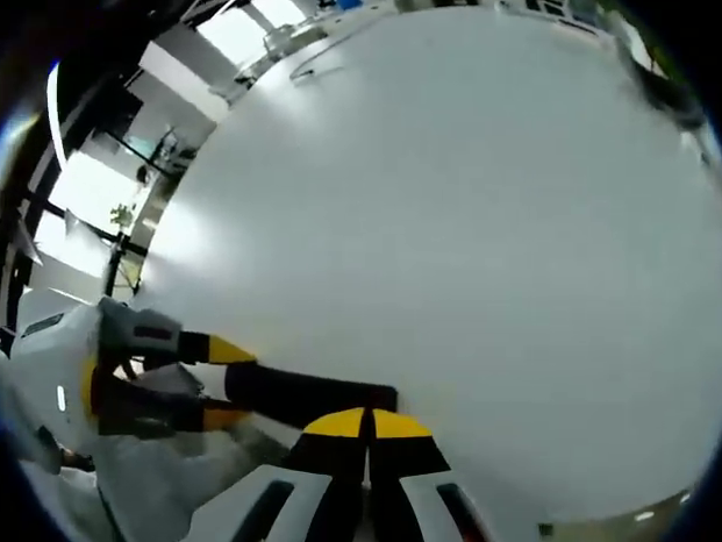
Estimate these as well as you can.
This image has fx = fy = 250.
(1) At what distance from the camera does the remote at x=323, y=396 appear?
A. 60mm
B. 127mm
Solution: B. 127mm
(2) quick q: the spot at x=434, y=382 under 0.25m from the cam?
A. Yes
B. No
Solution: A. Yes
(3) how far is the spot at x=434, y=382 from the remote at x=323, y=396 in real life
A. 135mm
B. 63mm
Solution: B. 63mm
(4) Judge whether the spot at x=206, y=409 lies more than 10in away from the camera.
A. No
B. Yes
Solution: A. No
